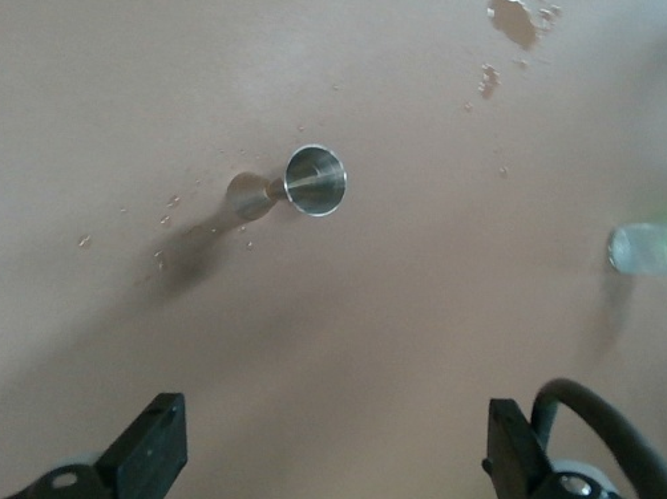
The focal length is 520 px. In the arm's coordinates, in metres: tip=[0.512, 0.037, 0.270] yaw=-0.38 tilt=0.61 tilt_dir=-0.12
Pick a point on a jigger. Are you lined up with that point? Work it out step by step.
Jigger: at (314, 182)
Where the gripper would land, going straight down: (156, 330)
Offset right in the picture: about 0.082 m
Offset up in the picture: about 0.106 m
Picture right, in the arm's axes = (cos(yaw), sin(yaw)) = (cos(-0.38), sin(-0.38)) = (0.929, -0.371)
Picture up, in the arm's axes = (-sin(yaw), cos(yaw)) = (0.371, 0.929)
Move = offset right * picture right + offset up * picture up = 0.082 * (0.929, -0.371) + 0.106 * (0.371, 0.929) = (0.116, 0.068) m
Target = tip + move = (0.512, 0.037) + (0.116, 0.068) = (0.628, 0.105) m
Length of the move = sqrt(0.116^2 + 0.068^2) = 0.134 m
Lined up (within 0.02 m)? 0.134 >= 0.02, so no
